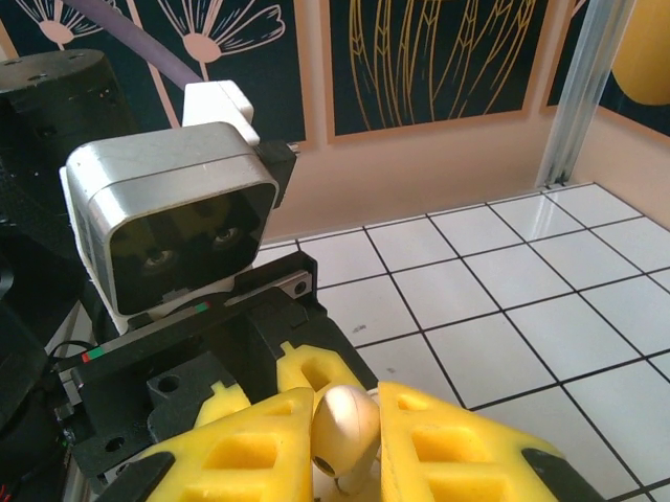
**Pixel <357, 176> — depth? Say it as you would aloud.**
Six hundred forty-four millimetres

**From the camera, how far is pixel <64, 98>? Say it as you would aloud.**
One hundred forty-five millimetres

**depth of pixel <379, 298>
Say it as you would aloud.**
Four hundred ninety-seven millimetres

